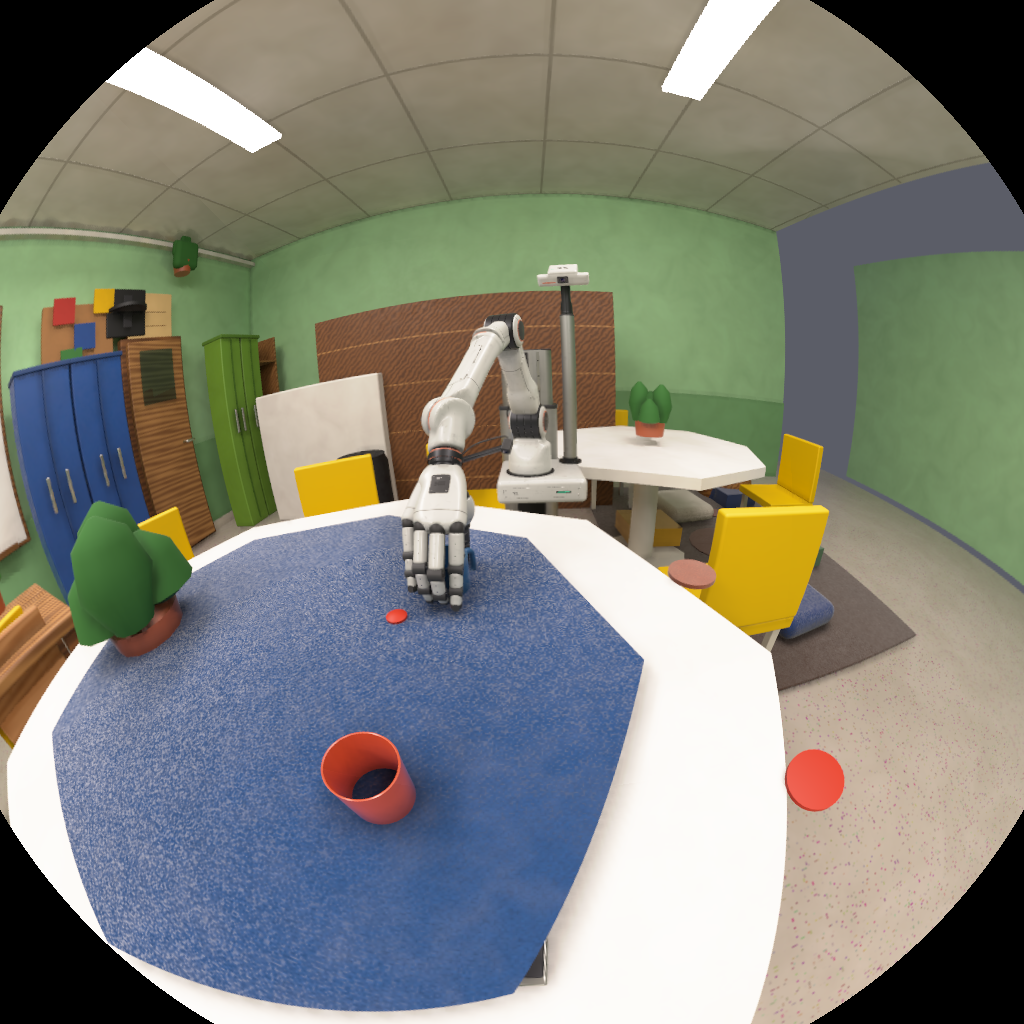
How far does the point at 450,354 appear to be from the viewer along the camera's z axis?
258.0 centimetres

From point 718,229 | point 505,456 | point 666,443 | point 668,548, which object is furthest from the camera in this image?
point 718,229

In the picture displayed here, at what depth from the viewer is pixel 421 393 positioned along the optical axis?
8.870ft

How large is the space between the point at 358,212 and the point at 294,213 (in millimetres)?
716

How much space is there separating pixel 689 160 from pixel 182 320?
5.055m

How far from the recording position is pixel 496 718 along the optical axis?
1.187ft

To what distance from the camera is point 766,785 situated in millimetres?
241

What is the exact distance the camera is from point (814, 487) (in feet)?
5.637

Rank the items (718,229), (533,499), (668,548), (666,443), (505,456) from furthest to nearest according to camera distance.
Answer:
(718,229), (668,548), (666,443), (505,456), (533,499)

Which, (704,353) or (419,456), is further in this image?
(704,353)

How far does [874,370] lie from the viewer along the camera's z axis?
280.8 centimetres

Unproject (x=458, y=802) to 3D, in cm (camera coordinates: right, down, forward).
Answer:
(-5.1, 27.9, 26.1)

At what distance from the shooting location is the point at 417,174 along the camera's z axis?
84.09 inches

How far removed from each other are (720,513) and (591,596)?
43.8 cm

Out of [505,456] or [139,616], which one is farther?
[505,456]

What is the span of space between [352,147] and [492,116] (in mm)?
1092

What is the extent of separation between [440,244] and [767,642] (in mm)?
4177

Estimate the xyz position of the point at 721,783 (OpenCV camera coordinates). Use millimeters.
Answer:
(230, 299, 264)

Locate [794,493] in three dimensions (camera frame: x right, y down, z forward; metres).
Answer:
(1.942, -0.127, 1.918)

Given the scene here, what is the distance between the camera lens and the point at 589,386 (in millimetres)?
2633

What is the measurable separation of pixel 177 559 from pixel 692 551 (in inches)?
98.68

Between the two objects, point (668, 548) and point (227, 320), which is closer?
point (668, 548)

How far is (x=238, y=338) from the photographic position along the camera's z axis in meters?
2.506
